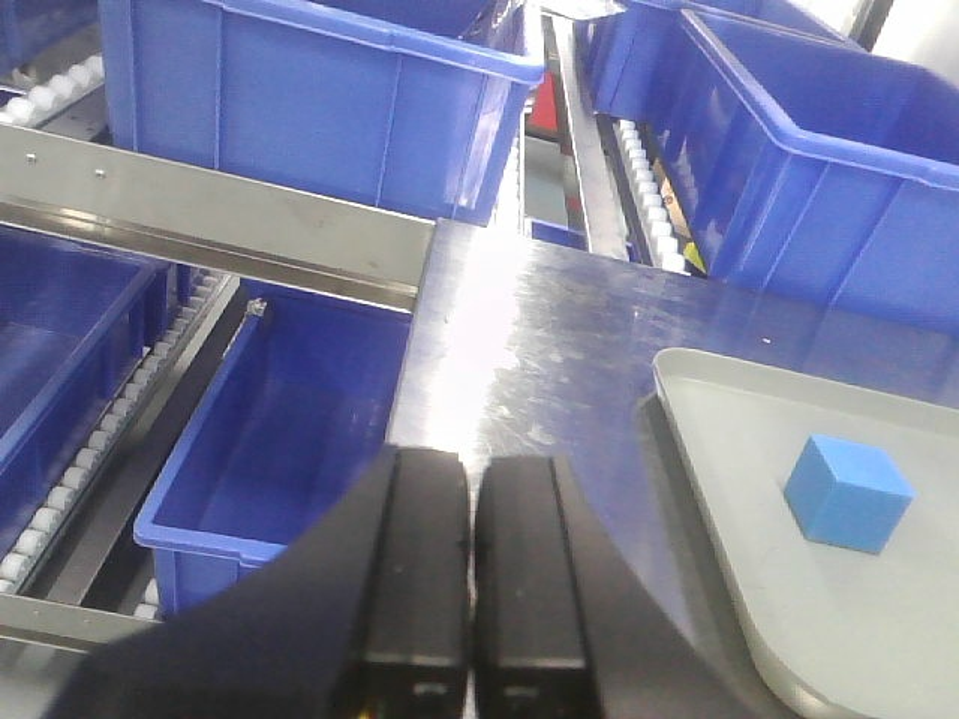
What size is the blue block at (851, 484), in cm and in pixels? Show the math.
True size ≈ 4.6 cm
Endpoints: (838, 546), (860, 443)
Apparent size = sqrt((860 - 838)^2 + (546 - 443)^2) = 105 px
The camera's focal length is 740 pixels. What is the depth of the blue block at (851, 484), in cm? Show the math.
Distance = focal length * true size / apparent size = 740 * 4.6 / 105 = 32.4 cm
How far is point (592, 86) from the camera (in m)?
1.00
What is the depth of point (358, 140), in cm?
57.1
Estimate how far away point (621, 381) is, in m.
0.42
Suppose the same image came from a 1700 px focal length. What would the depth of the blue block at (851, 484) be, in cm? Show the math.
Distance = focal length * true size / apparent size = 1700 * 4.6 / 105 = 74.5 cm
